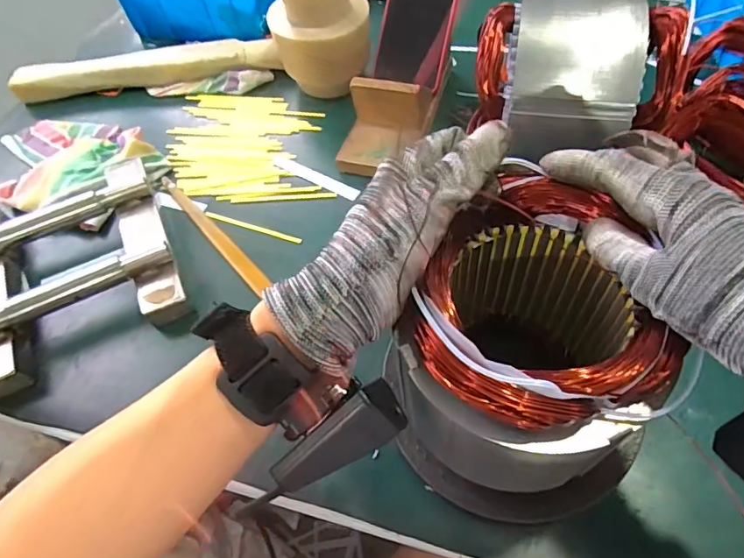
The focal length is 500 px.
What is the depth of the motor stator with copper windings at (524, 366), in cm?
31.6
